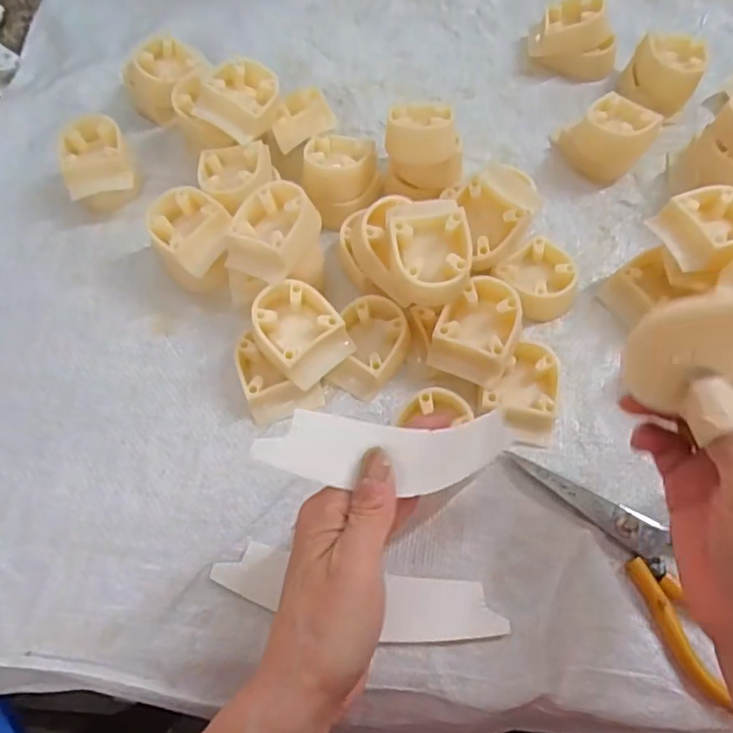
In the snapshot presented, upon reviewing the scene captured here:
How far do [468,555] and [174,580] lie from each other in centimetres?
16.4

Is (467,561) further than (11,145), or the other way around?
(11,145)

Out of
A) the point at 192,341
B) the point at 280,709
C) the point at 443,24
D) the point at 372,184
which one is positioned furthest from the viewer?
the point at 443,24

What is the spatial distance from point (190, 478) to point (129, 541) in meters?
0.05

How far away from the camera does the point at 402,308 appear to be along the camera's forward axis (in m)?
0.37

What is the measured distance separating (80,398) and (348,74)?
34.3cm

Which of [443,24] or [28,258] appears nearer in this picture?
[28,258]

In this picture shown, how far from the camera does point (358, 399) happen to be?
0.37 meters

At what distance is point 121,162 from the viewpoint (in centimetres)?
42.9

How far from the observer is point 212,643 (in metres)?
0.30

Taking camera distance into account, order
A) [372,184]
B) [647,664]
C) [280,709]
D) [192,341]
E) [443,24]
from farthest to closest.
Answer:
1. [443,24]
2. [372,184]
3. [192,341]
4. [647,664]
5. [280,709]

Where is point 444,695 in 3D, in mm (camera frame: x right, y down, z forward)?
(40, 170, 295)

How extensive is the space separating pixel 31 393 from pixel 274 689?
0.25m

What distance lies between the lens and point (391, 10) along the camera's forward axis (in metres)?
0.53

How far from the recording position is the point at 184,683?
0.994ft

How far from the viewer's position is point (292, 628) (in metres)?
0.23

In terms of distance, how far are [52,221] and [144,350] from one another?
0.14 metres

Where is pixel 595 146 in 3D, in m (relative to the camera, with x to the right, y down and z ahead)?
(0.169, -0.162, 0.429)

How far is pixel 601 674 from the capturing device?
294mm

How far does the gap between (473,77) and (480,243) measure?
0.21 m

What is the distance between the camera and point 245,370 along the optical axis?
0.37 meters

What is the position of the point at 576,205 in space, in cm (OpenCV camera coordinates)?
(15.5, -11.8, 43.0)

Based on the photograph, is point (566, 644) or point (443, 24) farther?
point (443, 24)
